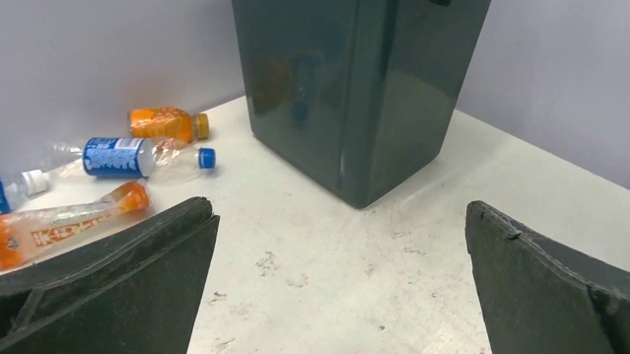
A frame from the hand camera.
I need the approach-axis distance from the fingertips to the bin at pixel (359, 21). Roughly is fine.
30cm
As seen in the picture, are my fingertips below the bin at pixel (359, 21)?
yes
